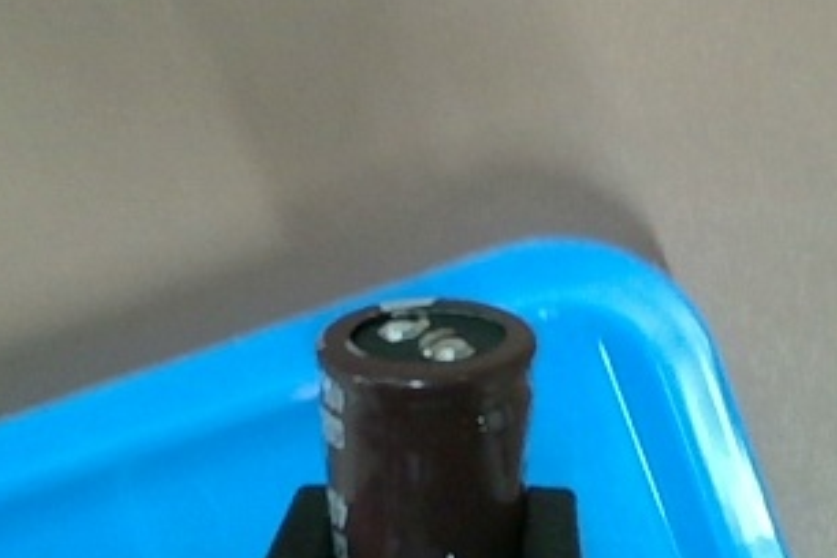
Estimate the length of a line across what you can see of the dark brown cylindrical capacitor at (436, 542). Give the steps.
True size ~ 2.5 cm
Opposite edges: (335, 542), (521, 542)
Size in the image = 521 - 335 = 186 px
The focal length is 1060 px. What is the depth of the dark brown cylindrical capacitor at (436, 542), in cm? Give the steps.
Distance from the camera = focal length * true size / size in the image = 1060 * 2.5 / 186 = 14.2 cm
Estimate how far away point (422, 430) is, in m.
0.13
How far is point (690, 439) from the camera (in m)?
0.23
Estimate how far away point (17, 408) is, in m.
0.27
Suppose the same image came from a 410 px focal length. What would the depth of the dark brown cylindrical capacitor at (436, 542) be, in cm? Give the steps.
Distance from the camera = focal length * true size / size in the image = 410 * 2.5 / 186 = 5.5 cm
